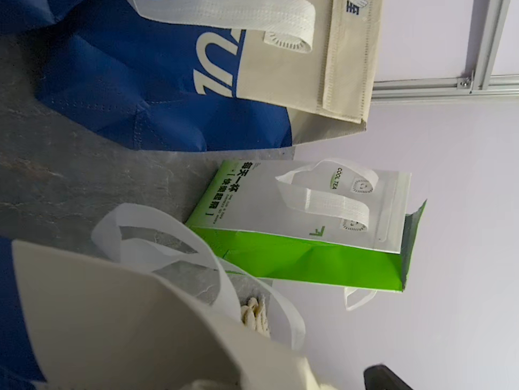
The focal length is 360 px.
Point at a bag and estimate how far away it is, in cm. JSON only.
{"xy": [221, 53], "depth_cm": 23.4}
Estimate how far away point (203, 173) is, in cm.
50.3
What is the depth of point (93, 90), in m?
0.280
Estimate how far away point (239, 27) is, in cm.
22.4
